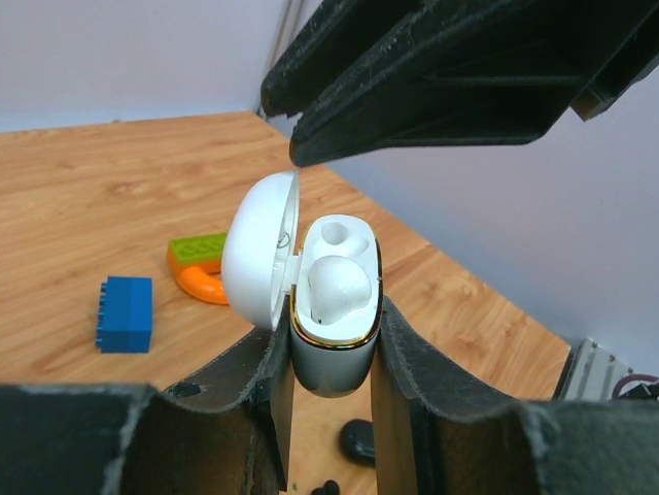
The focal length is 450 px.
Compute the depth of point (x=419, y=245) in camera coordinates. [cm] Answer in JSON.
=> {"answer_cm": 71.4}
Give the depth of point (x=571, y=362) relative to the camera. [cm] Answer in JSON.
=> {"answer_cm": 63.1}
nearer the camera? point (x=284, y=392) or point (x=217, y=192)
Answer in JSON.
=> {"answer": "point (x=284, y=392)"}
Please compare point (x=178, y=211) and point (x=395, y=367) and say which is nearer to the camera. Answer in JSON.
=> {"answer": "point (x=395, y=367)"}
